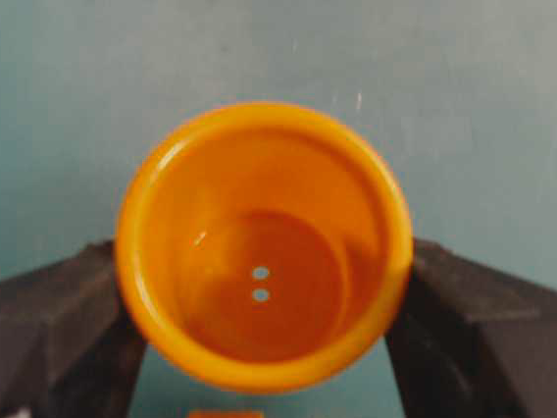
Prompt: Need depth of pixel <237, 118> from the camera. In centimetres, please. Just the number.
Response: 12.4

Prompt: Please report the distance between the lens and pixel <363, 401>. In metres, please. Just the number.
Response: 0.198

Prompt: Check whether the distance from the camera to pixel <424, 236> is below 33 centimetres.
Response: yes

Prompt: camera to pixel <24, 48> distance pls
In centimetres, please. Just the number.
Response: 26.0

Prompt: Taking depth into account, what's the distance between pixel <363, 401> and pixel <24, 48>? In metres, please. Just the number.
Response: 0.196

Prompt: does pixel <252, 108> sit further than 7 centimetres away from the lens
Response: yes

